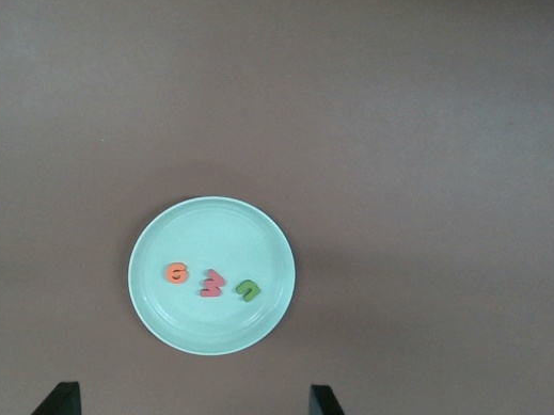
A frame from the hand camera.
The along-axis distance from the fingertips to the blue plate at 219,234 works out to 34cm.
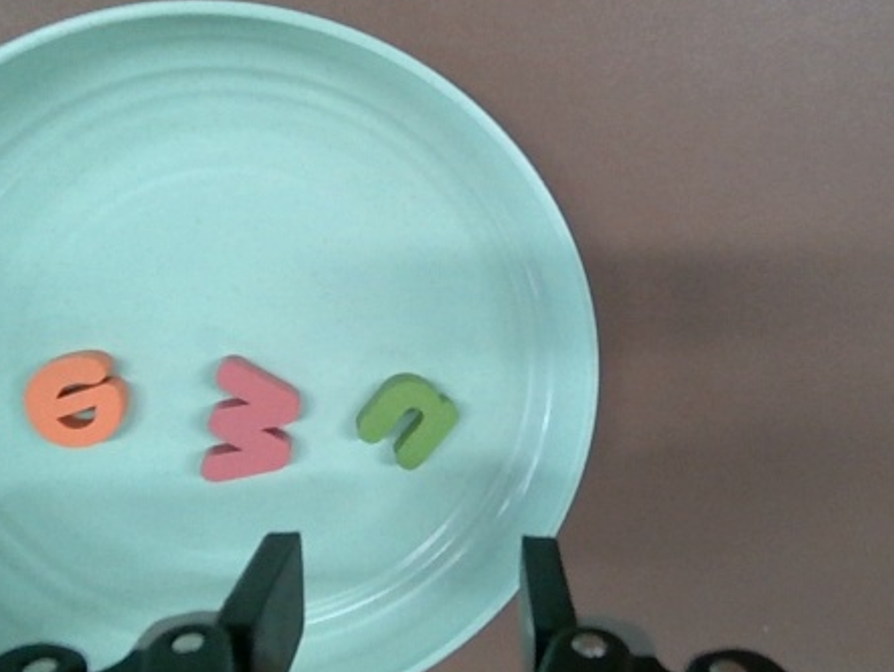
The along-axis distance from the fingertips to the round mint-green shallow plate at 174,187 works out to 6cm.
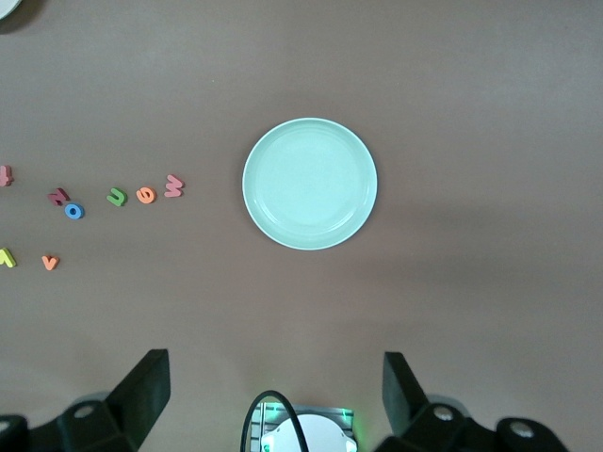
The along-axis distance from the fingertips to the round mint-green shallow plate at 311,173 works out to 40cm.
